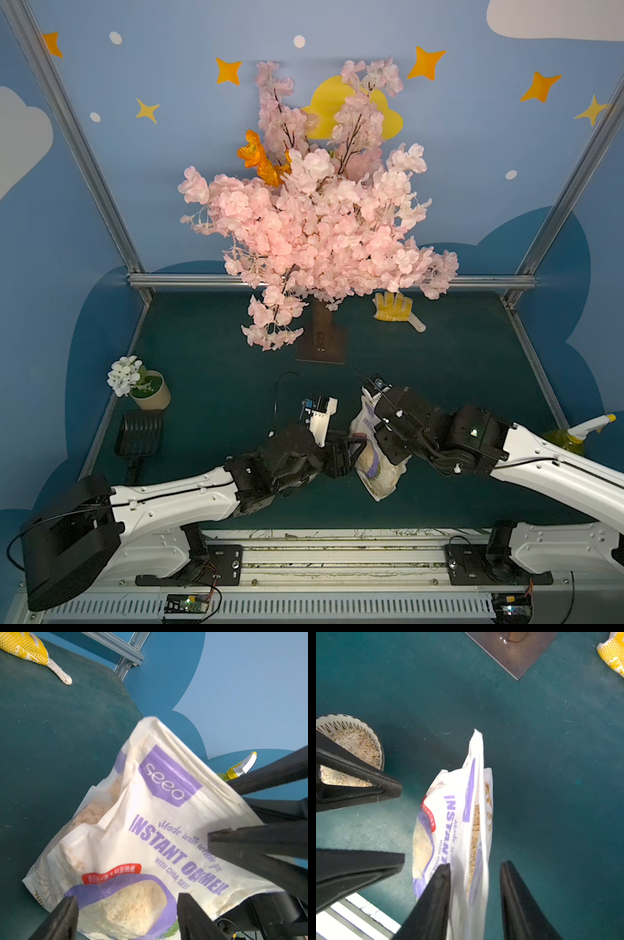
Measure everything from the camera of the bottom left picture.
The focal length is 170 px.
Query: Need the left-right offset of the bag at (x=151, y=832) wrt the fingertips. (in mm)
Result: 15 millimeters to the right
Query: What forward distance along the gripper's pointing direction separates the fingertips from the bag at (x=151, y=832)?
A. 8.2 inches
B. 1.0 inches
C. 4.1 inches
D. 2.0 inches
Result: B
